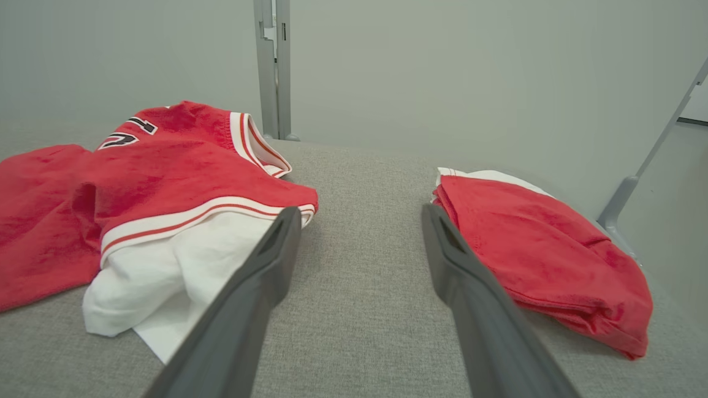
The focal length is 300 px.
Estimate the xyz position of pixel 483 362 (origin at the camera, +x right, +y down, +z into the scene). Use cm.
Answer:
(2.7, 3.4, 6.3)

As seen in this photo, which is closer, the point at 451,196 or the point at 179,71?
the point at 451,196

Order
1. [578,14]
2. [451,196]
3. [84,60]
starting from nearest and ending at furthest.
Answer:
[451,196] < [578,14] < [84,60]

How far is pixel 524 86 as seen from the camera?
0.698 m

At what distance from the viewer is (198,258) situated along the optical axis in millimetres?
185

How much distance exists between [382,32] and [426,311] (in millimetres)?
620

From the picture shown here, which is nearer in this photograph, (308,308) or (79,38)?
(308,308)

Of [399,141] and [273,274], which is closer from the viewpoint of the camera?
[273,274]

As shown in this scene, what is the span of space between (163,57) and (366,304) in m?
0.781

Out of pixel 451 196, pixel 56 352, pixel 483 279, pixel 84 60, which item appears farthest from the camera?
pixel 84 60

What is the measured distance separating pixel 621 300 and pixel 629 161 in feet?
2.683

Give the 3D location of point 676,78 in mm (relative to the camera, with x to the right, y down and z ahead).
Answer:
(745, -278, 660)

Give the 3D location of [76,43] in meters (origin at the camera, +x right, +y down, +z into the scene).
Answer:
(-0.670, -0.376, 0.685)

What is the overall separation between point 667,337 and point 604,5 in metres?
0.683

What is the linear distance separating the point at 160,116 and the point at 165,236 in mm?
128

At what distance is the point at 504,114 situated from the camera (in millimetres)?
736

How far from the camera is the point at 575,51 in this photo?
0.650 metres

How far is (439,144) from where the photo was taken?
2.589 feet

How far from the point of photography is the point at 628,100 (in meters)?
0.698

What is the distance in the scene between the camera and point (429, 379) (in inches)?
7.47

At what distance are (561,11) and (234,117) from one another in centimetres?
70.6

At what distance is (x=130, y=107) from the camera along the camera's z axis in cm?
76.7

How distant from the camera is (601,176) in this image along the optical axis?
0.812 meters
